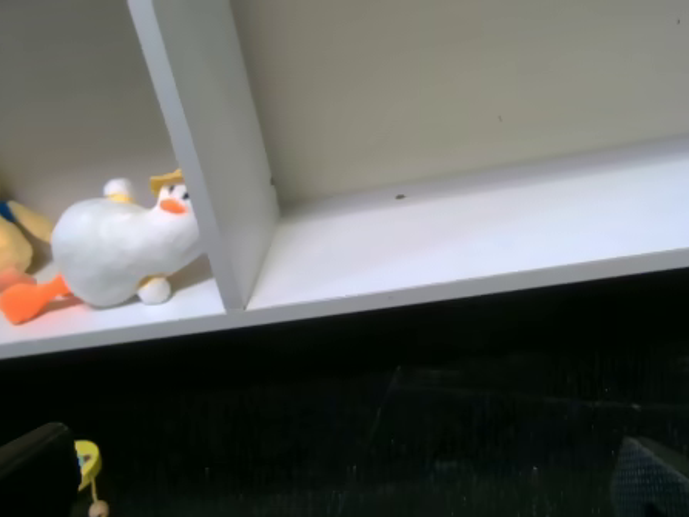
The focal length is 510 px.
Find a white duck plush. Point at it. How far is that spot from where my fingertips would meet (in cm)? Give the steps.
Where the fingertips would meet: pixel (319, 461), depth ~ 9.7 cm
White duck plush: pixel (124, 244), depth ~ 33.9 cm
Ahead = object depth - fingertip depth = 33.9 - 9.7 = 24.2 cm
Right of the fingertips ~ -13.1 cm
Down from the fingertips ~ -6.0 cm
Straight-line distance = sqrt(ahead**2 + right**2 + down**2) = sqrt(24.2**2 + (-13.1)**2 + (-6.0)**2) = 28.2 cm
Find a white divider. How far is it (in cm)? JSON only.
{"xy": [185, 28], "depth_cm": 29.2}
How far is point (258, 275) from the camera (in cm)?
36.3
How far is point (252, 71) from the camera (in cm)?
44.0
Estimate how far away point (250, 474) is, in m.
0.321
